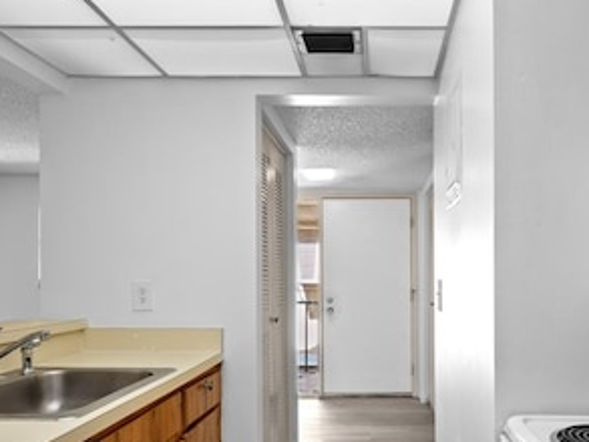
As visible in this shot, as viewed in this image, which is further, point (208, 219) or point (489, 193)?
point (208, 219)

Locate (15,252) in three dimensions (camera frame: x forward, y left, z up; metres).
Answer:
(5.26, 2.36, -0.30)

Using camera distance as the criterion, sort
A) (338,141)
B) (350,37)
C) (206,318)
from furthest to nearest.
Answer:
(338,141) → (206,318) → (350,37)

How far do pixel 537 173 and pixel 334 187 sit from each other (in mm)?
4151

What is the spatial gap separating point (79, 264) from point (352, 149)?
1943mm

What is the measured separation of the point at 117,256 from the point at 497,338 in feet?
6.11

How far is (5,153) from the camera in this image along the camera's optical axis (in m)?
4.42

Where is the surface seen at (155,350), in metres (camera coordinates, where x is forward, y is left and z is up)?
(2.52, 0.59, -0.57)

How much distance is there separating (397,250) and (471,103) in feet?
12.9

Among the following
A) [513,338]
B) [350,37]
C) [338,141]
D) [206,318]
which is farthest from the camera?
[338,141]

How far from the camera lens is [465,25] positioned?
1.68 meters

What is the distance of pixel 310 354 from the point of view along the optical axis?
318 inches

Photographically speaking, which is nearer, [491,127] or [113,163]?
[491,127]

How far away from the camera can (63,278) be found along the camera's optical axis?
2628 mm

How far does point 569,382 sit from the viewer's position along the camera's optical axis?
3.90ft

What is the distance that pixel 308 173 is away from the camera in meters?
4.79

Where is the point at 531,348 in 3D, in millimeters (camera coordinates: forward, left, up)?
(1205, -549, -295)

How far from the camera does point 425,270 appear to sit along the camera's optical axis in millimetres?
5197

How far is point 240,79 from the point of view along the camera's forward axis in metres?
2.60

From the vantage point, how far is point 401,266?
5.40 meters

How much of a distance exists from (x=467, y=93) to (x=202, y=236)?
1375 mm

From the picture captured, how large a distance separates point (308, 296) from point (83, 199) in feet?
17.1
